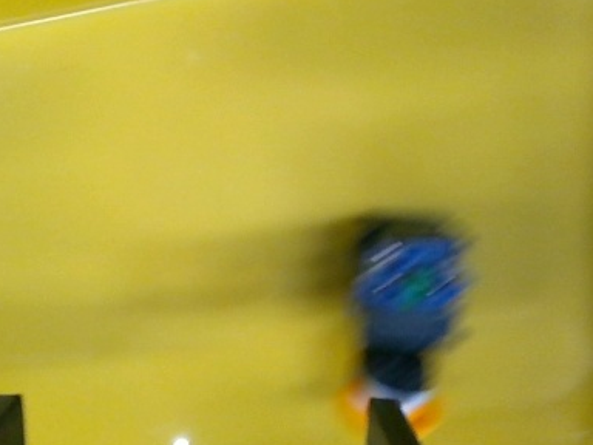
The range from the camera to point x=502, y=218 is 0.235 metres.
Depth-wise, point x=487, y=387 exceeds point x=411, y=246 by 0.059 metres.
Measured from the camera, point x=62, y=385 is 0.249 metres away.
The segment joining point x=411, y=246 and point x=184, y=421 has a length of 0.129 metres.
